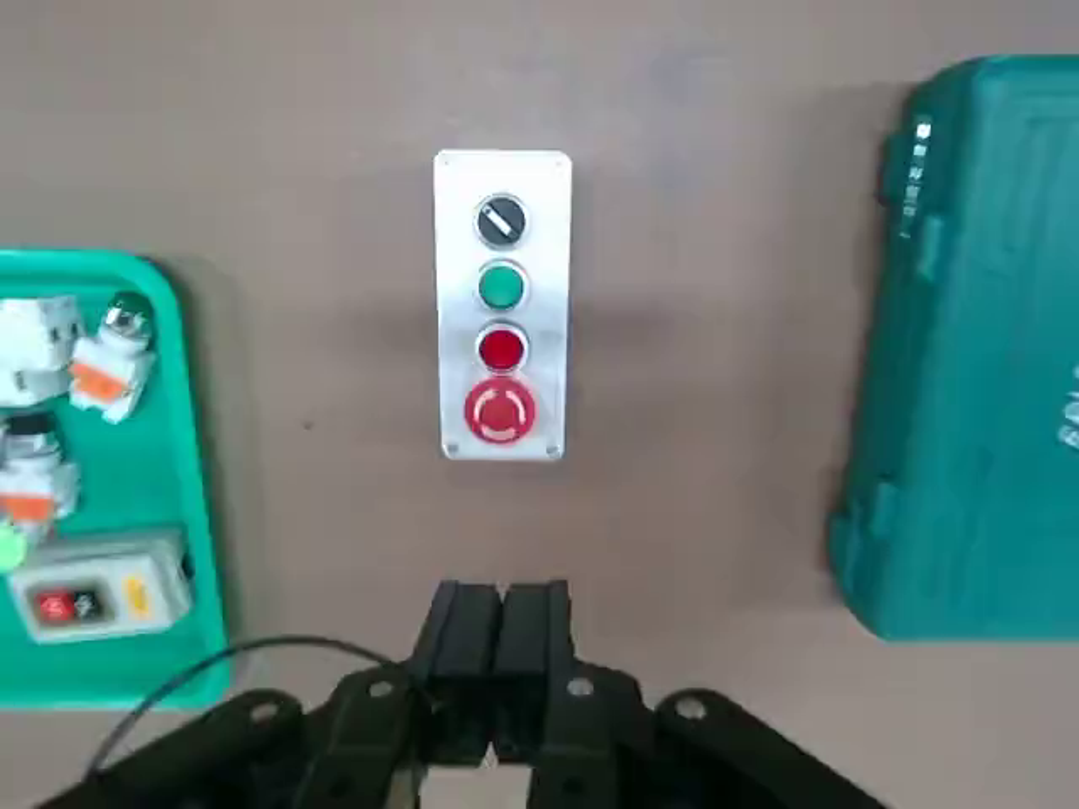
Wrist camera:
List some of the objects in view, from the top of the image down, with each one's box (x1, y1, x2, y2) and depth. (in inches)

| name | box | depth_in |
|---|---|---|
| teal plastic case | [829, 57, 1079, 640] | 15.3 |
| push button control panel | [433, 150, 572, 460] | 12.6 |
| green plastic tray | [0, 249, 231, 710] | 17.8 |
| white orange switch block | [71, 292, 155, 423] | 16.0 |
| white orange switch block | [0, 413, 79, 544] | 16.9 |
| push button control panel | [7, 529, 192, 644] | 16.8 |

